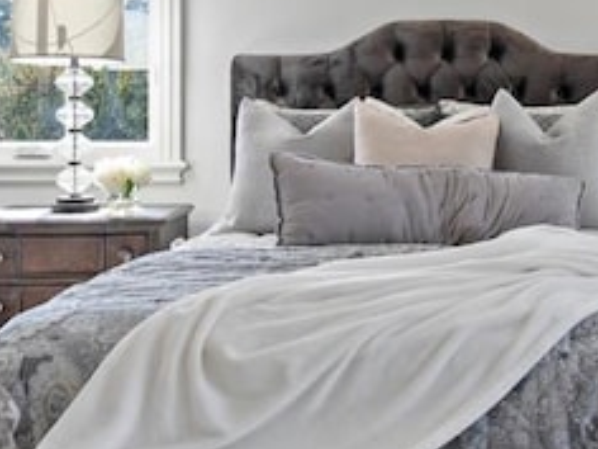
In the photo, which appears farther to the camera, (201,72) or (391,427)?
(201,72)

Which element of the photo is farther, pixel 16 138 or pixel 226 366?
pixel 16 138

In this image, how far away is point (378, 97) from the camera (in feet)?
13.2

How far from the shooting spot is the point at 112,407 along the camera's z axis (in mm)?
1882

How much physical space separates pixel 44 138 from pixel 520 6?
2088 mm

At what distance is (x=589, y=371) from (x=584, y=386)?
3 centimetres

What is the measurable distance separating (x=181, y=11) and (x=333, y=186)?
1598mm

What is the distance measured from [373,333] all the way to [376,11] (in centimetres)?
248

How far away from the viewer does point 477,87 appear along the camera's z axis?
3.95m

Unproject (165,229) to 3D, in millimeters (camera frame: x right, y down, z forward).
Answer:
(-480, 11, 3898)

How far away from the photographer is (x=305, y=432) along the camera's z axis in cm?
185

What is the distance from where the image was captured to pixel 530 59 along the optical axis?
3.92 m

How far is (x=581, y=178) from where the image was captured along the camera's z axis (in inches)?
127

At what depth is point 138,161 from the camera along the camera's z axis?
417 cm

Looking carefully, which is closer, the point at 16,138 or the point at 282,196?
the point at 282,196

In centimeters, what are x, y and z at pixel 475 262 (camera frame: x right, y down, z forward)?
(39, 8, 225)

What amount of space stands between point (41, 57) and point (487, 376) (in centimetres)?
253

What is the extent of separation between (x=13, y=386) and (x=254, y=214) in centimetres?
152

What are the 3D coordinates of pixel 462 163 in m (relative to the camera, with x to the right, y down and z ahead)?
(0.52, -0.19, 3.23)

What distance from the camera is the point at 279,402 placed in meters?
1.86

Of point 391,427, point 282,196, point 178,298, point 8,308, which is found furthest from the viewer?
point 8,308

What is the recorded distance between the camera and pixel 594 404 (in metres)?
1.88

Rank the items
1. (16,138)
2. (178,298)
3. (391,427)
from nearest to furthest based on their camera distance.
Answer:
(391,427) → (178,298) → (16,138)
